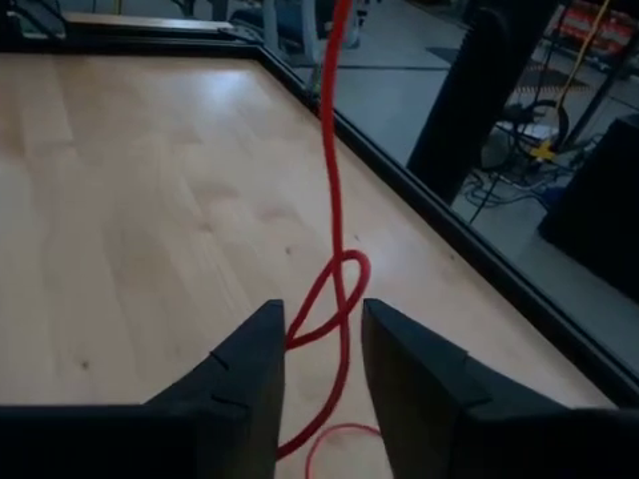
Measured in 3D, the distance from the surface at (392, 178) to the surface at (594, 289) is 173.7 cm.
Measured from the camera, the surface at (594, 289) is 184.9 cm away.
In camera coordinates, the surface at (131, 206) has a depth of 35.4 cm.
